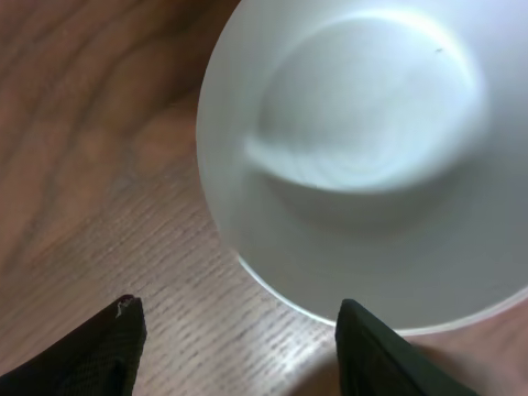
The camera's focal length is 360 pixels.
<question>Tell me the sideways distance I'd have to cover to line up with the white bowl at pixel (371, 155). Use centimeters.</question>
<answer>right 5.5 cm</answer>
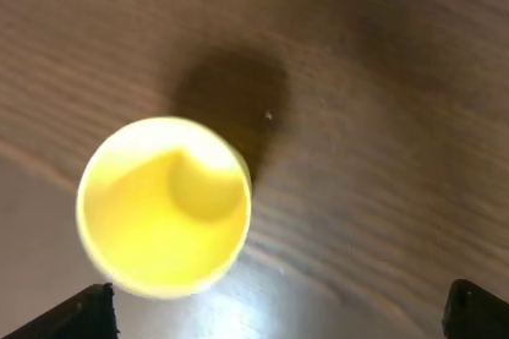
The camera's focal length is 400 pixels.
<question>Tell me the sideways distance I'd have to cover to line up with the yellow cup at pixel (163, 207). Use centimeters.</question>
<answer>left 6.7 cm</answer>
